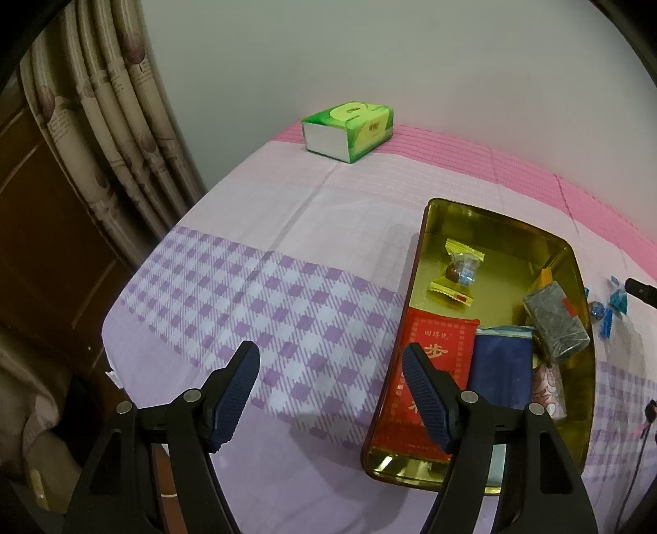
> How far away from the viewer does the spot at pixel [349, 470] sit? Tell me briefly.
Seen from the camera, the spot at pixel [349, 470] lies at a depth of 140 mm.
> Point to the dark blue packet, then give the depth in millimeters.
[501, 362], 142 mm
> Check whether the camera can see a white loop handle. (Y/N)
N
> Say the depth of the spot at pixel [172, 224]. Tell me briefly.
In this image, the depth of the spot at pixel [172, 224] is roughly 820 mm.
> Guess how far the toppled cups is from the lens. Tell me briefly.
I can't find the toppled cups in this picture.
